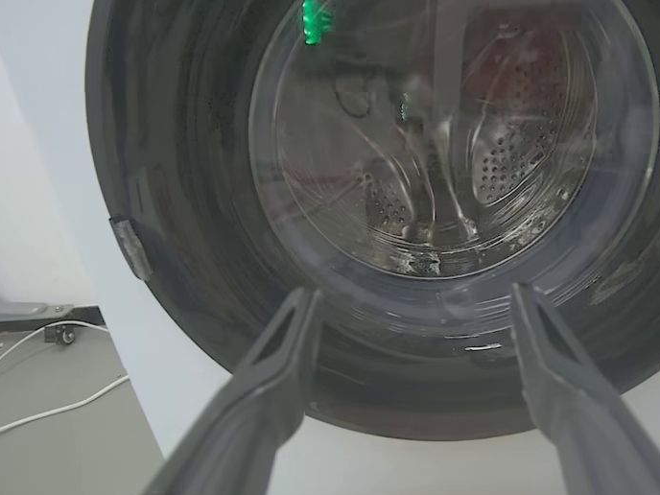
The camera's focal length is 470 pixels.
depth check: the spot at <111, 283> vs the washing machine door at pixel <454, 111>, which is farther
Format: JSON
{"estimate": "spot at <111, 283>"}
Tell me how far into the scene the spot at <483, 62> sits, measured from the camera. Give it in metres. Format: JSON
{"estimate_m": 0.340}
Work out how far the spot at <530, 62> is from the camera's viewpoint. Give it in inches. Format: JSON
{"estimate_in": 13.2}
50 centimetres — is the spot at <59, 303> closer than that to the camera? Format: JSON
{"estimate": false}
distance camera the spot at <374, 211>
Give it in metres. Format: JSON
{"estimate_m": 0.411}
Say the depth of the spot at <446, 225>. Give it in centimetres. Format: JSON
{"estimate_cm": 41.0}
